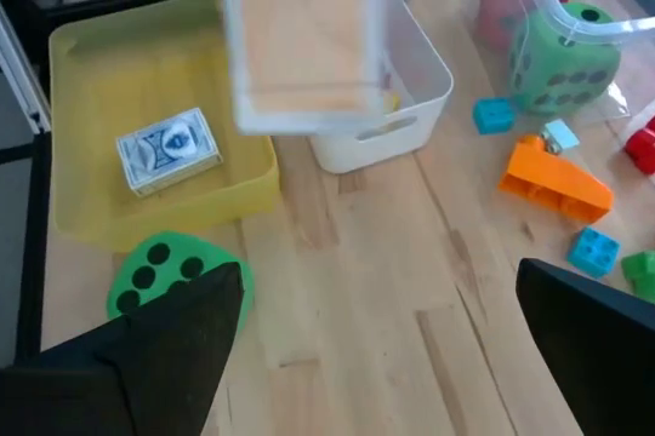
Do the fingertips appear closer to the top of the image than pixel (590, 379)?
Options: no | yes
yes

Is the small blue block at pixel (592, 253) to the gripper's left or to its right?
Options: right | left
right

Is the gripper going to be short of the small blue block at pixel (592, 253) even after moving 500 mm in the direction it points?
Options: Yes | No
No

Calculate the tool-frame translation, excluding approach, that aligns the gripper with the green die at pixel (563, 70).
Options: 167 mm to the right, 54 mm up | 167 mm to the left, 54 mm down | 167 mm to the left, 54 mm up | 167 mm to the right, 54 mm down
167 mm to the right, 54 mm up

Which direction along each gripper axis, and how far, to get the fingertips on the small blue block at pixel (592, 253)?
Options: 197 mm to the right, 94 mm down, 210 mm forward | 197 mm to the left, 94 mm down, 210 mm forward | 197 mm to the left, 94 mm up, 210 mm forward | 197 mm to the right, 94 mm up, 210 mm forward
197 mm to the right, 94 mm down, 210 mm forward

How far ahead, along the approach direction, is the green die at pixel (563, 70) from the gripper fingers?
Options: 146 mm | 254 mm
254 mm

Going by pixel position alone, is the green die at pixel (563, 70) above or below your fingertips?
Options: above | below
above

